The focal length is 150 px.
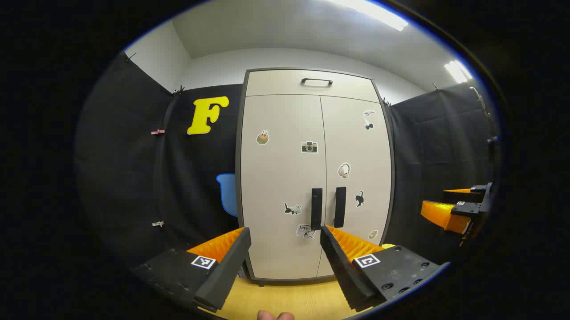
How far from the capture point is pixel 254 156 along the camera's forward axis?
412mm

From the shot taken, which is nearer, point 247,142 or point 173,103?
point 247,142

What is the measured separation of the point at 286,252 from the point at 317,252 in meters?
0.109

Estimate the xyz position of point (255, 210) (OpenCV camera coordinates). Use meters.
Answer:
(-0.087, 0.165, 0.400)

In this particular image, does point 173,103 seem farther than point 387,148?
Yes

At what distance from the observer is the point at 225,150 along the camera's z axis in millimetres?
807

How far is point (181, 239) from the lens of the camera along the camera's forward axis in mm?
680

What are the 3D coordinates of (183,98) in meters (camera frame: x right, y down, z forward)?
(-0.774, -0.555, 0.778)

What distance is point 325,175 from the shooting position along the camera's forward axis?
410 millimetres

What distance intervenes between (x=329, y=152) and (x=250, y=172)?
0.247m

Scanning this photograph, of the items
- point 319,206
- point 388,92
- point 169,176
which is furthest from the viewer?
point 388,92

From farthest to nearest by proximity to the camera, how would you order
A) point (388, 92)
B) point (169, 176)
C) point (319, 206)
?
1. point (388, 92)
2. point (169, 176)
3. point (319, 206)

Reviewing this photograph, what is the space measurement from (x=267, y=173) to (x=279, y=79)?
384mm

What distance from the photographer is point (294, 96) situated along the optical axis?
43.4 cm

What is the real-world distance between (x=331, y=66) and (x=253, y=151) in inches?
50.41

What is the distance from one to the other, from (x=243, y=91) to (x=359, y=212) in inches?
24.48

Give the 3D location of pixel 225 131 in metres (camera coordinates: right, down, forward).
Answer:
(-0.364, -0.216, 0.817)

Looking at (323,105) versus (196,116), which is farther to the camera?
(196,116)

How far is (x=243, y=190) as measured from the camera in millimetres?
403

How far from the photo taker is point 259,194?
1.326ft

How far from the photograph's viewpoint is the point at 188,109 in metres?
0.783

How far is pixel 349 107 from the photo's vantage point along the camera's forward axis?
431 millimetres

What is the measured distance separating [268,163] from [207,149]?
22.86 inches
